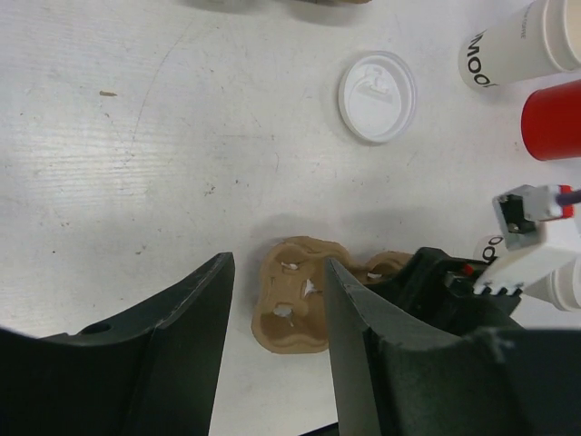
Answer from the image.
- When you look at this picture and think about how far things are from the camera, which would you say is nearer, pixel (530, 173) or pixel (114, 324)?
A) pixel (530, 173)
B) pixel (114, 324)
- B
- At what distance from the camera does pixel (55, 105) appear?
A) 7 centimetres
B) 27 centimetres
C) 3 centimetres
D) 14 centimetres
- B
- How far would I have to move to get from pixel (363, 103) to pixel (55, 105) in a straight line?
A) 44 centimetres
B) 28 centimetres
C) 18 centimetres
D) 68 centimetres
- B
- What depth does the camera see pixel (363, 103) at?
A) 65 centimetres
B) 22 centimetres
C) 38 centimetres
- C
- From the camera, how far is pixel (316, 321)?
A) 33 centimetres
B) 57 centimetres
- A
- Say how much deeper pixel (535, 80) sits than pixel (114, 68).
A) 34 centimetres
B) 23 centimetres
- B
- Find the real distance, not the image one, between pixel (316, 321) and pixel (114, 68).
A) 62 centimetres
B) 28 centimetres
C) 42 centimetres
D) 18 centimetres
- B
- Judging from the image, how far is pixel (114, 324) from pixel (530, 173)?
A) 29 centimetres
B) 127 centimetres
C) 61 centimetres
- C
